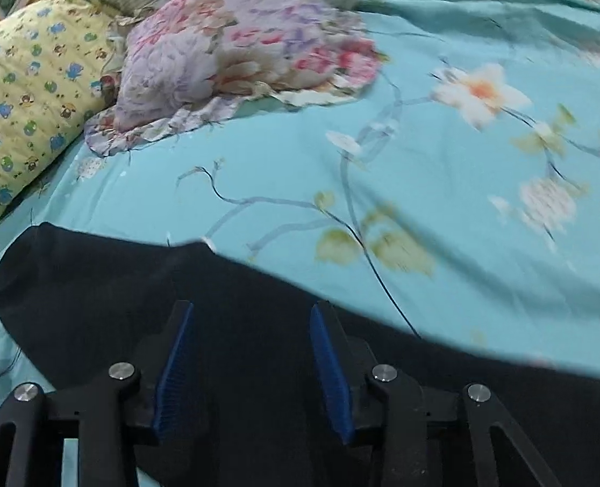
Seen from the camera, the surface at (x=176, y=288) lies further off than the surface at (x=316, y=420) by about 2.8 in.
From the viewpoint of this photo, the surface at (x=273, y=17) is 13.7 in away.
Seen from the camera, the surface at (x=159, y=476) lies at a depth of 5.8 in.
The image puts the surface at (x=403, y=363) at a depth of 6.4 in.
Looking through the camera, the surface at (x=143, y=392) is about 2.7 in away.
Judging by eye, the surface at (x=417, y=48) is 13.4 in from the camera.
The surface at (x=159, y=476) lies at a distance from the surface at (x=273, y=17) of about 18.7 in.
